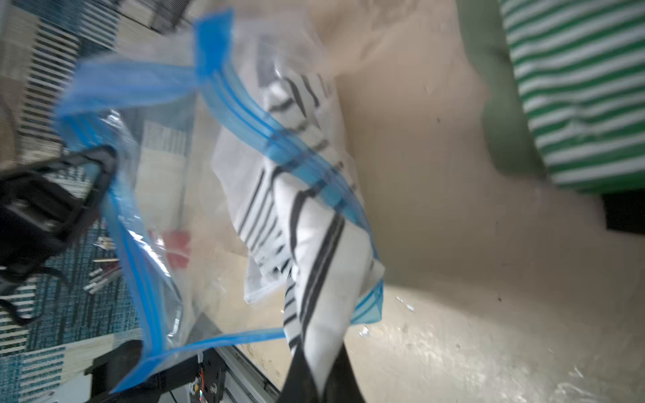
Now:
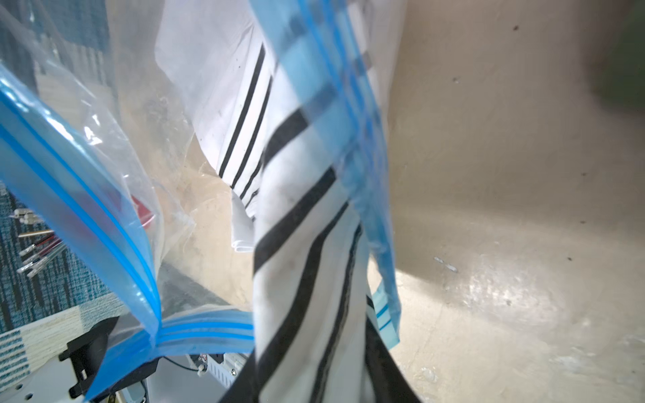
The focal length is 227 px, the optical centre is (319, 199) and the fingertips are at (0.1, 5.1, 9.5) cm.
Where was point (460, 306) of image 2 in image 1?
[420, 347]
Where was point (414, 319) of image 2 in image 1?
[382, 361]
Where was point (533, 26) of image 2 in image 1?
[450, 119]
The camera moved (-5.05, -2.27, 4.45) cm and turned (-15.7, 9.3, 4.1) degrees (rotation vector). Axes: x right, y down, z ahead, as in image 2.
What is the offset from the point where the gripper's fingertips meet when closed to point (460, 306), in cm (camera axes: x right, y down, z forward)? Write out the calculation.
Match in image 1: (420, 347)
Lens distortion: small
Without the rotation = (420, 347) rotated by (15.7, -9.3, -4.1) degrees = (376, 260)
Parallax in x = 376 - 460 = -84 px
Pixels from centre = 376 - 319 = 57 px
Depth = (focal length * move right - pixels from centre * move ahead) / parallax = (227 * (-5.05) - 57 * 4.45) / (-84) = (-1146.35 - 253.65) / (-84) = -1400 / (-84) = 16.7 cm
Right of the camera ≈ 10.4 cm
Down from the camera ≈ 7.3 cm
From the fingertips = (right, down, depth) - fingertips = (10.4, 7.3, 16.7) - (0.1, 5.1, 9.5) = (10.3, 2.2, 7.2) cm
Between the fingers? no
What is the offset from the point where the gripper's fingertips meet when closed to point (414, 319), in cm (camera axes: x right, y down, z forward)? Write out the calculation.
Match in image 1: (382, 361)
Lens distortion: small
Without the rotation = (382, 361) rotated by (15.7, -9.3, -4.1) degrees = (345, 275)
Parallax in x = 345 - 414 = -69 px
Pixels from centre = 345 - 319 = 26 px
Depth = (focal length * move right - pixels from centre * move ahead) / parallax = (227 * (-5.05) - 26 * 4.45) / (-69) = (-1146.35 - 115.7) / (-69) = -1262.05 / (-69) = 18.3 cm
Right of the camera ≈ 7.7 cm
Down from the camera ≈ 9.1 cm
From the fingertips = (right, down, depth) - fingertips = (7.7, 9.1, 18.3) - (0.1, 5.1, 9.5) = (7.6, 4.0, 8.8) cm
Between the fingers? no
